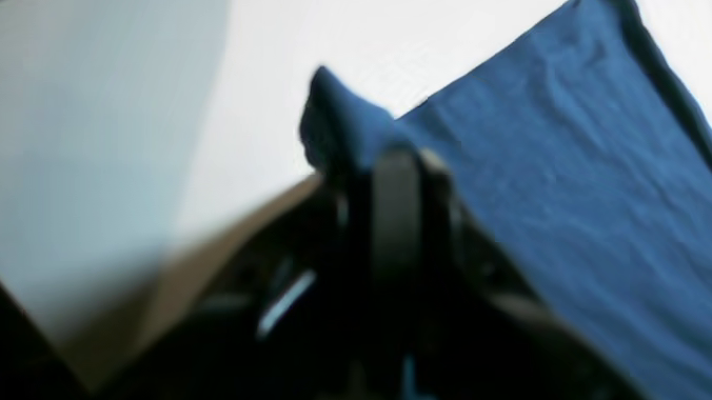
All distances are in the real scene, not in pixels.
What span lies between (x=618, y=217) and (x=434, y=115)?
0.137 metres

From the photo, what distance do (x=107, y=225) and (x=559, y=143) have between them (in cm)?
26.8

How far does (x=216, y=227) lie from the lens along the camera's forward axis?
0.265 metres

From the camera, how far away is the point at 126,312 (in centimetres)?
23.8

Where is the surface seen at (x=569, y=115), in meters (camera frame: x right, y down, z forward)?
(0.141, -0.056, 0.376)

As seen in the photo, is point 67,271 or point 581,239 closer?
point 67,271

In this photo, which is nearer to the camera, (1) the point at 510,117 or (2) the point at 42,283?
(2) the point at 42,283

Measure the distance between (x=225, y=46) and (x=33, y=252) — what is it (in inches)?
5.45

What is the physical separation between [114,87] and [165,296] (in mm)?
104

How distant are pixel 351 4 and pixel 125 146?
15.9 centimetres

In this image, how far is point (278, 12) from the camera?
12.79 inches

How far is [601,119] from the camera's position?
38.6 cm

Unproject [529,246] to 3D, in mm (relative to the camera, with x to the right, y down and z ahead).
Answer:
(99, 27, 323)

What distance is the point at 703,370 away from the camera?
33.2 cm

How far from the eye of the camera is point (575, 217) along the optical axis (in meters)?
0.344

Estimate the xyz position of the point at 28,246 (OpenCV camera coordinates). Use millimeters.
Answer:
(-133, 19, 235)

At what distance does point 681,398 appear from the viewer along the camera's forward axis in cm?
31.8

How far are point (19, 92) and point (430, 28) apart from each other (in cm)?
22.8

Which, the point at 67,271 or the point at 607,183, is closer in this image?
the point at 67,271

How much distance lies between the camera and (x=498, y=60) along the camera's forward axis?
371 millimetres

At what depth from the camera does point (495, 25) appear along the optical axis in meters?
0.384
